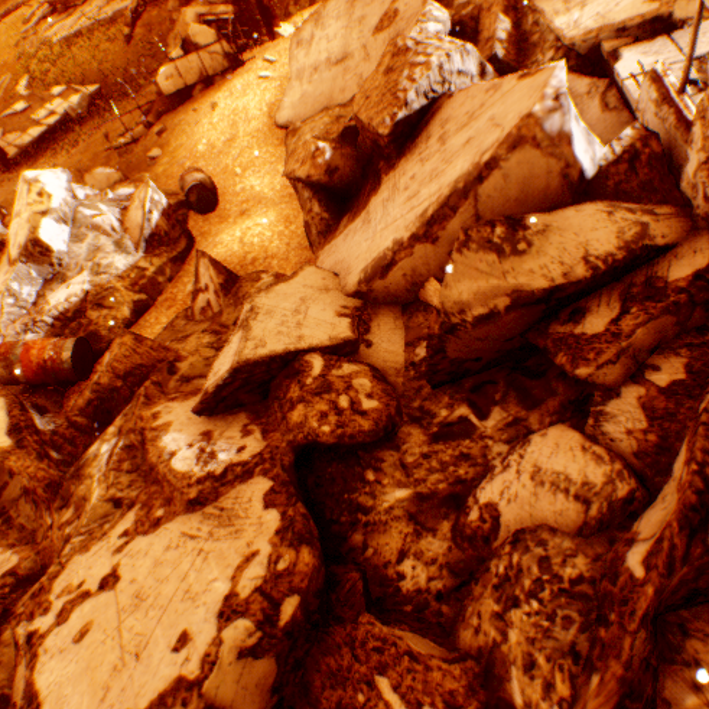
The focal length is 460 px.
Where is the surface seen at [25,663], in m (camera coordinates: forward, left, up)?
(2.76, 1.90, -1.78)

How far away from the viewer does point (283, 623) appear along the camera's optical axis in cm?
246

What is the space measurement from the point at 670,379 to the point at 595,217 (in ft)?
3.80

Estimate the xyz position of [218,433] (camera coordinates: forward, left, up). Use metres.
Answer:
(3.81, 1.10, -0.64)

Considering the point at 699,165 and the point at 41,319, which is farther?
the point at 41,319

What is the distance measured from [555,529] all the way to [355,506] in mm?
1371

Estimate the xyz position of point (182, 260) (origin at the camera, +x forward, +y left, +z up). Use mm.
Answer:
(6865, 2550, 1406)

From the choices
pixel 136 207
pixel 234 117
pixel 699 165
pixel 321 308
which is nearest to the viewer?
pixel 699 165

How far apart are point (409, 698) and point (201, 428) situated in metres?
2.47

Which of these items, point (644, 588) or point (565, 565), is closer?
point (644, 588)

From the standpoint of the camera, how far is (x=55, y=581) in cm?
323

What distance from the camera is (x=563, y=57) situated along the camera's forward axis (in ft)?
16.7

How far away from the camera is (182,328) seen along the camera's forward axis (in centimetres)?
607

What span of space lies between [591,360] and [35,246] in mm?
7073

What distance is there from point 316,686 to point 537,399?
91.5 inches

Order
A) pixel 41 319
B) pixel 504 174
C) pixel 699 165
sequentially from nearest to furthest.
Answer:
pixel 699 165, pixel 504 174, pixel 41 319

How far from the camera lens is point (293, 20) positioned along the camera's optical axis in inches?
459

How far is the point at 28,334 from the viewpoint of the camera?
6.24 meters

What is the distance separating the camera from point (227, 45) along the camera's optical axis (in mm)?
10159

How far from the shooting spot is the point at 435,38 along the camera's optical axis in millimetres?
4944

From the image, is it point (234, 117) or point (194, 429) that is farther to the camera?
point (234, 117)

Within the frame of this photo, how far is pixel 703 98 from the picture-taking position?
261cm

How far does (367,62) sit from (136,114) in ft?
27.0
